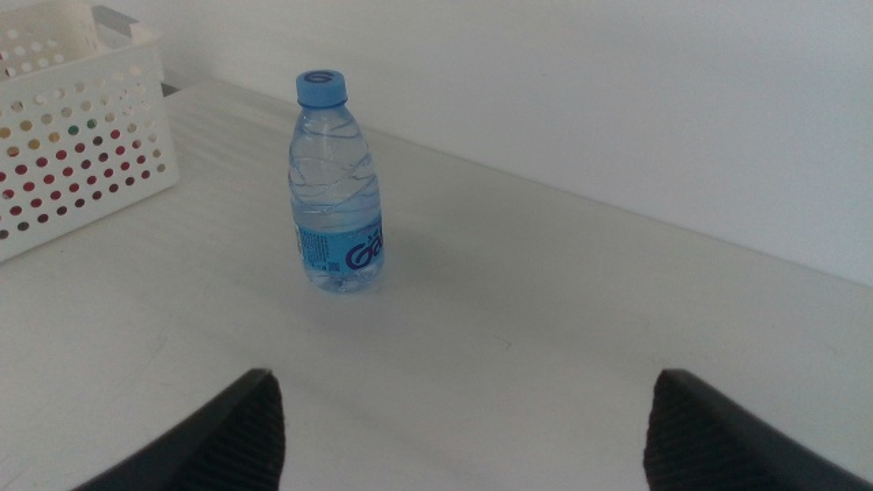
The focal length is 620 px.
How wide is the bottle where the fingers would close on it? (Unit: cm) Reply in plain English. -> In reality, the bottle is 6.0cm wide.
Which has more distance from the camera: the white perforated dustbin or the bottle? Reply in plain English. -> Checking the bottle against the white perforated dustbin, the farther from the camera turns out to be the white perforated dustbin.
How long is the bottle, as best you can tell? (Unit: cm) Reply in plain English. -> A ruler laid along the bottle would read about 16.6cm.
Calculate the distance from the white perforated dustbin seen at [75, 124] to the bottle seen at [338, 191]. (Unit: cm) Reply in plain English. -> The vector from the white perforated dustbin to the bottle has a length of 24.3cm.
